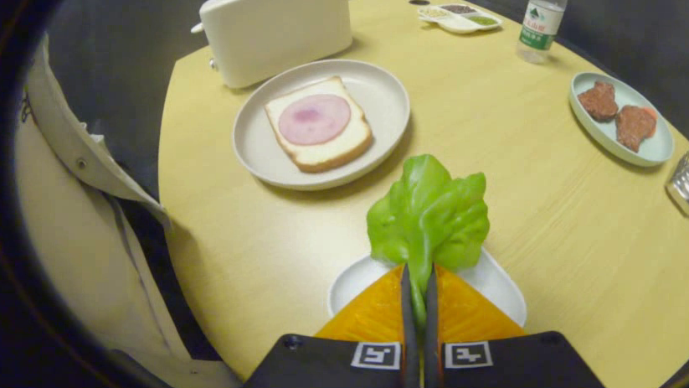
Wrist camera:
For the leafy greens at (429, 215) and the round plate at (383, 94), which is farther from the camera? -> The round plate
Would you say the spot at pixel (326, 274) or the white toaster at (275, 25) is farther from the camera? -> The white toaster at (275, 25)
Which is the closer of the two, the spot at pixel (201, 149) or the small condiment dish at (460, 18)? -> The spot at pixel (201, 149)
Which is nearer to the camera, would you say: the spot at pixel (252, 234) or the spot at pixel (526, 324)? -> The spot at pixel (526, 324)
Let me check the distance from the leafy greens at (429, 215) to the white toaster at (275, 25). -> 35 centimeters
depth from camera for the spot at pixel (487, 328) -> 8 centimeters
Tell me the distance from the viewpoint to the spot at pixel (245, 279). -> 24 centimeters
